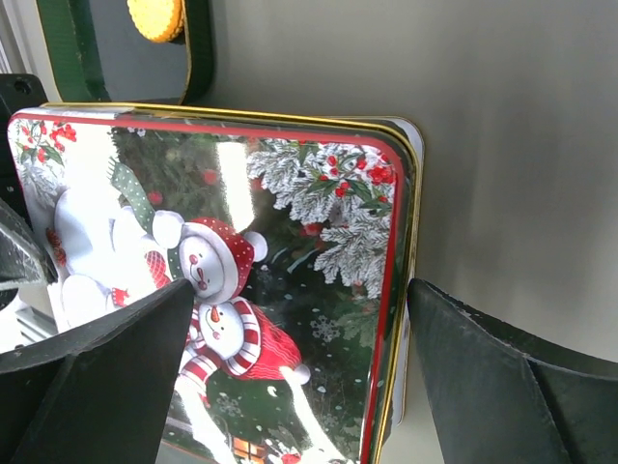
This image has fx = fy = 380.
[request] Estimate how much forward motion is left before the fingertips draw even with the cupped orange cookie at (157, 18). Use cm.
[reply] 15.2
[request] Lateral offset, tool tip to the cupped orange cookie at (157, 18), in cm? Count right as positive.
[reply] -8.2
